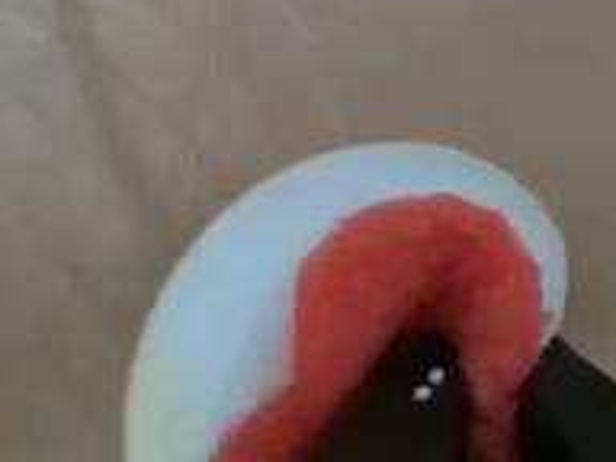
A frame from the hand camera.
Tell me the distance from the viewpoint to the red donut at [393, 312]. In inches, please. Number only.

3.7

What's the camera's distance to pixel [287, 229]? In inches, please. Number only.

3.7

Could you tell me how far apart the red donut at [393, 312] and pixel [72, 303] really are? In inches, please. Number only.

1.3

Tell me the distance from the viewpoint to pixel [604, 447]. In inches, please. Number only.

3.0

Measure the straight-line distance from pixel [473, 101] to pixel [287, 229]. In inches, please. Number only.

0.9

